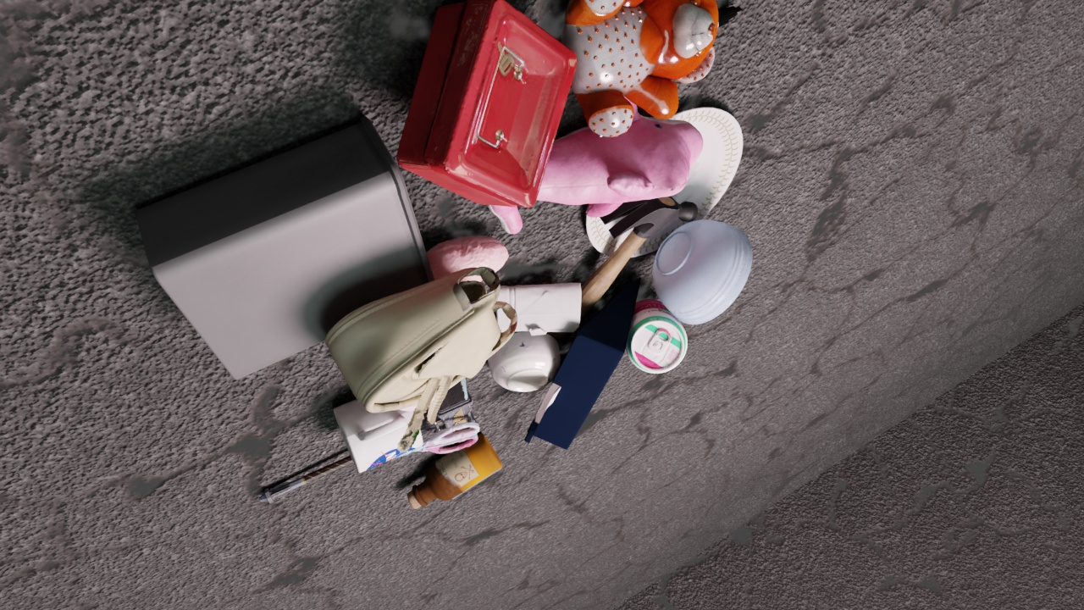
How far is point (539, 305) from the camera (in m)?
1.021
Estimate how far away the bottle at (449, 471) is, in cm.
126.6
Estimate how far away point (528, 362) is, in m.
1.088
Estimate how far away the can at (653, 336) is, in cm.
115.7
